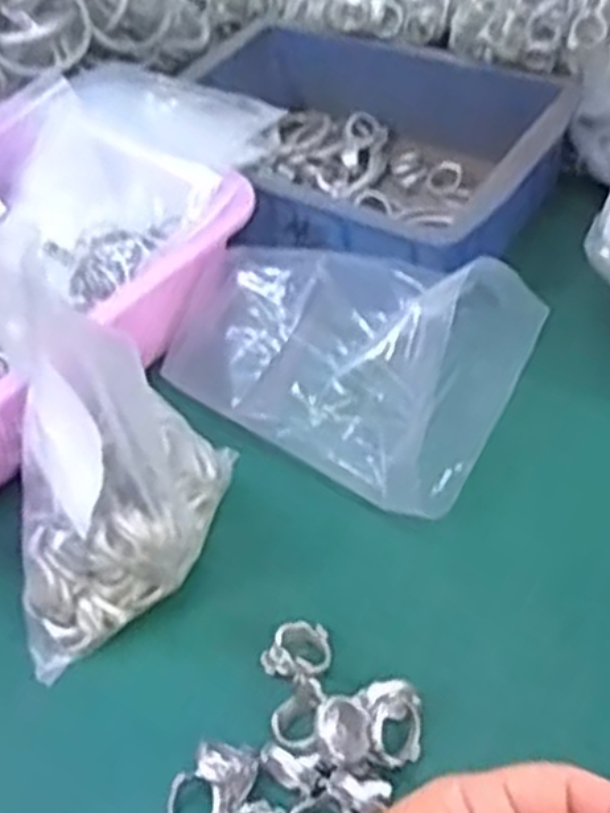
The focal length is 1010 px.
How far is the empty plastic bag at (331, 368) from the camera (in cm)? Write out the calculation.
Edges: (218, 268), (499, 420)
Physical span ≈ 16.2 cm
Apparent span = √((499 - 218)² + (420 - 268)²) = 319 px
Distance from the camera = focal length · physical span / apparent span = 1010 · 16.2 / 319 = 51.3 cm
